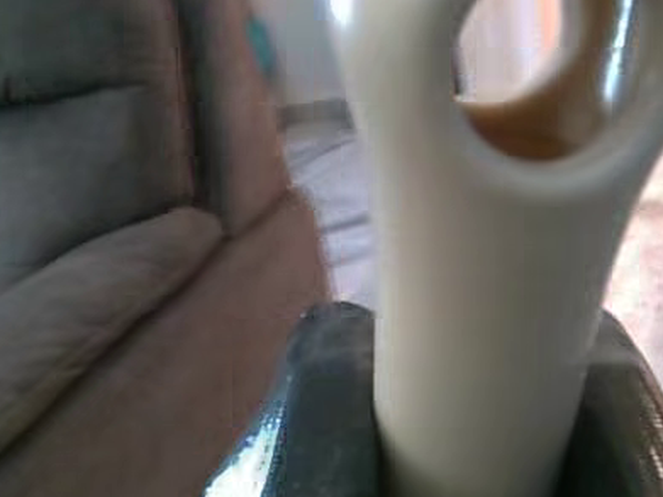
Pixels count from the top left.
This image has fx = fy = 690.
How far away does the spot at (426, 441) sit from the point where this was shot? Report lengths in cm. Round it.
6 cm
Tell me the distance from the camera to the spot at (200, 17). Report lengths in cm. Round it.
101 cm
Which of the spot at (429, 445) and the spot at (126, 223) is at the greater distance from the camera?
the spot at (126, 223)
